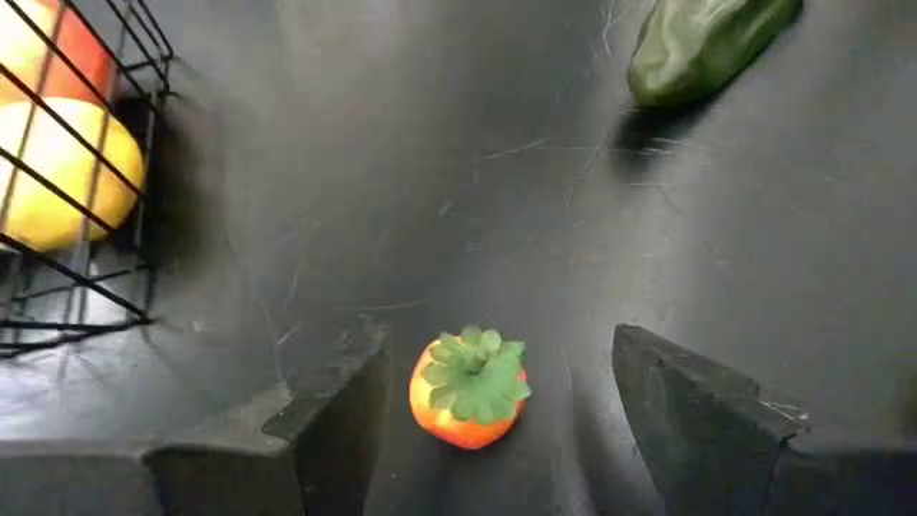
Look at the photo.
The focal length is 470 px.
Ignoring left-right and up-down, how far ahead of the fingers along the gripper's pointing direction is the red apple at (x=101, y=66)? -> The red apple at (x=101, y=66) is 13.0 cm ahead.
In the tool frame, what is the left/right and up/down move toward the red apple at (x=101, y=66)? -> It's 17.5 cm left and 6.8 cm up in the gripper's frame.
